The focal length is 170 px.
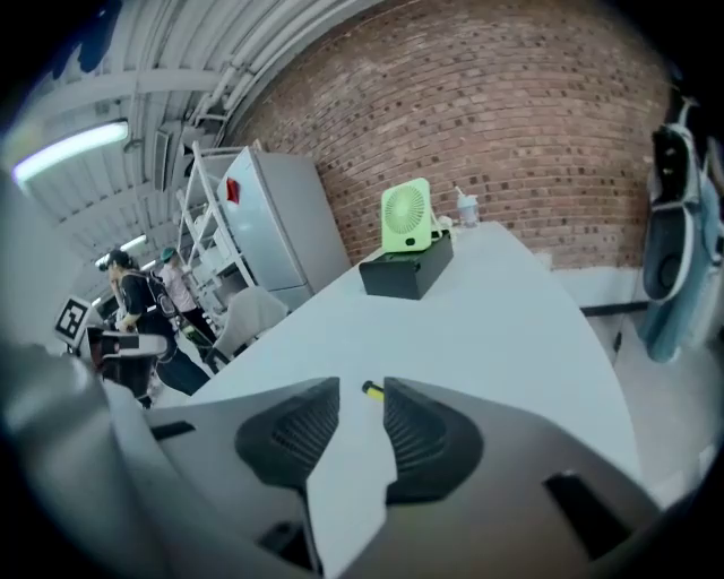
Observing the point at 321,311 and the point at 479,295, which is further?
the point at 321,311

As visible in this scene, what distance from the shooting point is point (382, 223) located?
0.418 m

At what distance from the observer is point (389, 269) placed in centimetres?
32.8

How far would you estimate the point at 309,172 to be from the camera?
1.030m

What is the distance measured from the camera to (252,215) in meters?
0.838

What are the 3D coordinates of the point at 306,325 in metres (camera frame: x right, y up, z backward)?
(-0.131, -0.074, -0.375)

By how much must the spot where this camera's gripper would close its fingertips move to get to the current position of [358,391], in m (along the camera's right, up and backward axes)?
(0.001, -0.064, -0.078)

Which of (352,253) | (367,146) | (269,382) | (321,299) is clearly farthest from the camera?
(352,253)

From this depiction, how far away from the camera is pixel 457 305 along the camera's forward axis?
0.263m

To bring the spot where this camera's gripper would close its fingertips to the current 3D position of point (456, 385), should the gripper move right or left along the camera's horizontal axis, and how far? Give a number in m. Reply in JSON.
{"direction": "right", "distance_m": 0.103}

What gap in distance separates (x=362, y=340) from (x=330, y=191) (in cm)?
129.7

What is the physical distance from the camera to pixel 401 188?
36.5cm

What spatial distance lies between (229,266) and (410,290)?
1673 millimetres

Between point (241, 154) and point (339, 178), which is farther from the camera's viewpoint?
point (339, 178)

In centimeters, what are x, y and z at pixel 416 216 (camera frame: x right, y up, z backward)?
(11.7, 16.6, -34.6)

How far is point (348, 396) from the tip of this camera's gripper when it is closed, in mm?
102

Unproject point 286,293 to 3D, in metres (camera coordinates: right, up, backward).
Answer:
(-0.503, -0.006, -1.068)

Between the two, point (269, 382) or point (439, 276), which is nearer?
point (269, 382)

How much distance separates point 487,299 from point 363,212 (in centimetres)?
112.8

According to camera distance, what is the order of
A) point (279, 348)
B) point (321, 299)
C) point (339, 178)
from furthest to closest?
point (339, 178)
point (321, 299)
point (279, 348)

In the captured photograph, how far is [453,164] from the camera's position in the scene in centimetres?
78.5

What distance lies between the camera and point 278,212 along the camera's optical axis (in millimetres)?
821

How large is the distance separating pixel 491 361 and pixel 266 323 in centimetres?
108.6

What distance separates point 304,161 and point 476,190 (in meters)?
1.135

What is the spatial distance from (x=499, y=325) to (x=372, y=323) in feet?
0.651

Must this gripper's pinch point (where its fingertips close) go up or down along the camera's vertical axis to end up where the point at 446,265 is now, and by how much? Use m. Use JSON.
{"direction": "up", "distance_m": 0.122}

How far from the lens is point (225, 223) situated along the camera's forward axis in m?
1.047
